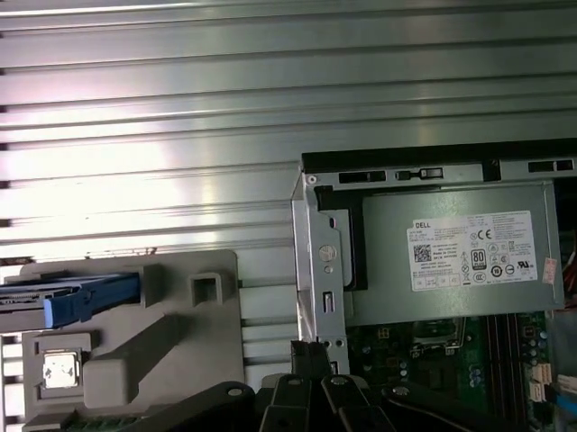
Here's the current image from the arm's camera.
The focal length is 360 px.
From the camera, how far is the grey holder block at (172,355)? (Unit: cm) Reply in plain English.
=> Along the camera's viewing axis, the grey holder block at (172,355) is 35.4 cm out.
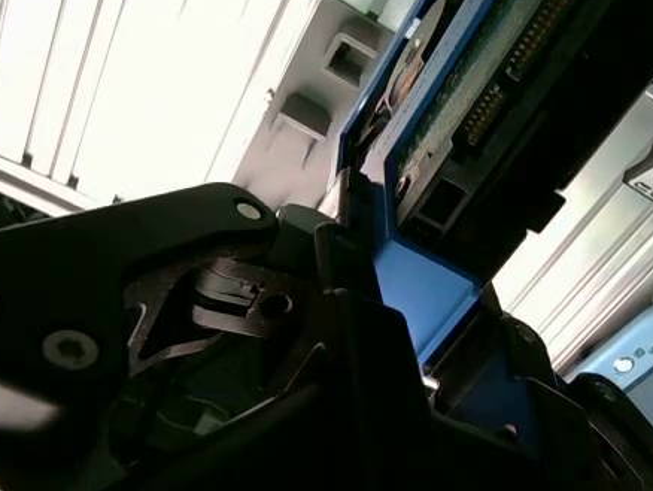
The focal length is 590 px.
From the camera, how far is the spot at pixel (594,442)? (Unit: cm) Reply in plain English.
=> Along the camera's viewing axis, the spot at pixel (594,442) is 9.4 cm out.
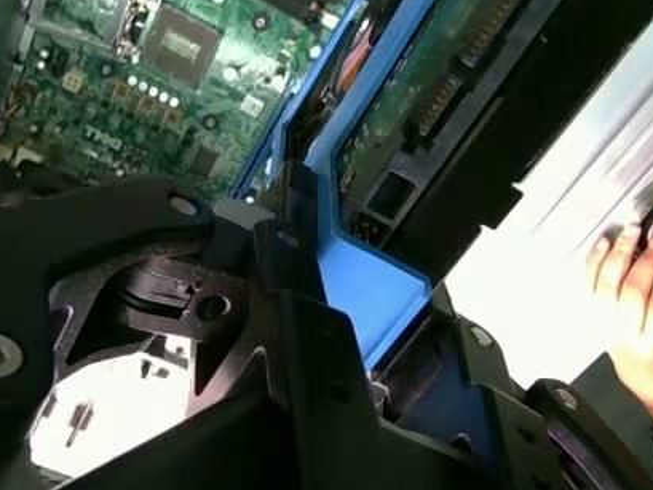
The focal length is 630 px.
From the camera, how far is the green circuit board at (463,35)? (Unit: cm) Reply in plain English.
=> Along the camera's viewing axis, the green circuit board at (463,35) is 12.5 cm out.
